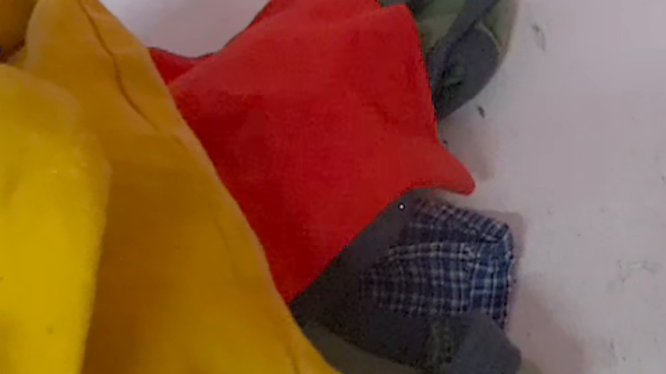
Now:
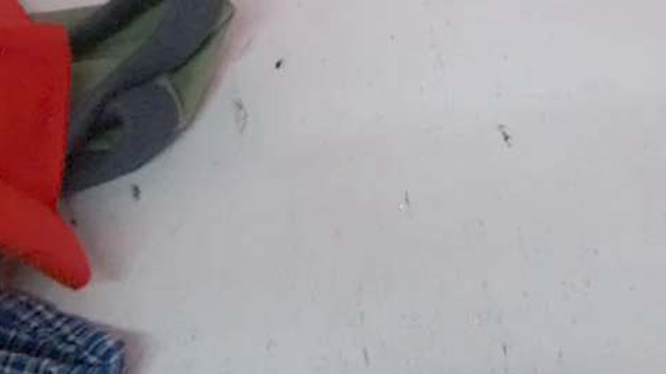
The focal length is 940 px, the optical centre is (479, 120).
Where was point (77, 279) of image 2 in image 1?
[468, 187]
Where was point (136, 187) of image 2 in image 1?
[480, 107]
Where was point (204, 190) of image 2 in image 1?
[528, 101]
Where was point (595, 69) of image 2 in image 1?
out of view
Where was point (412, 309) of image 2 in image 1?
out of view
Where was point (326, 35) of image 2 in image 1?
out of view
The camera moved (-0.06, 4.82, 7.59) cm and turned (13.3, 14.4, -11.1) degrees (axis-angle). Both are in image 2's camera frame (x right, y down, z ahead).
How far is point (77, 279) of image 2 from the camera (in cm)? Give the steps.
In image 1: (468, 187)
Lens distortion: small, but non-square pixels can throw off triangulation
Depth by eye ≈ 20.6 cm
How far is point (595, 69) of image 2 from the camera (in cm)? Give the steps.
In image 1: out of view, so can't triangulate
Depth by eye ≈ 27.0 cm
